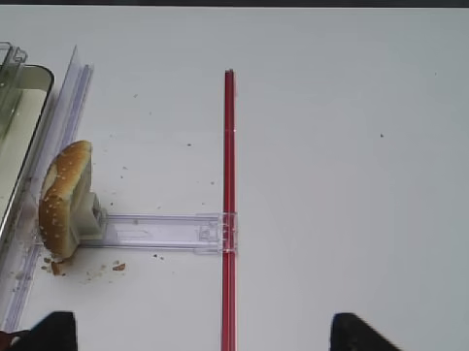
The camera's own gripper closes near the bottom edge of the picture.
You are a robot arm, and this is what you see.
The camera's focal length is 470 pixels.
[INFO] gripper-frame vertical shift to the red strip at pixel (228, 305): 12.6 cm down.
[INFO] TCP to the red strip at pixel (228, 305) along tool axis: 22.0 cm.
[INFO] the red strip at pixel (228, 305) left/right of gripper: Right.
